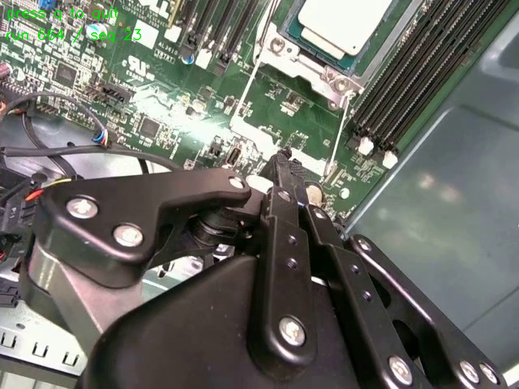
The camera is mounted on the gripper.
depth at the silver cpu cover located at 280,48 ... 18.8 cm
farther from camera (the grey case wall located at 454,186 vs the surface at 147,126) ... the surface at 147,126
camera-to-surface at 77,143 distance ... 23.6 cm
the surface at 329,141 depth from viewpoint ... 22.4 cm
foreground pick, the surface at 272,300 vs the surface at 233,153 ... the surface at 272,300
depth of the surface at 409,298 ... 10.2 cm
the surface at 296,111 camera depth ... 21.3 cm
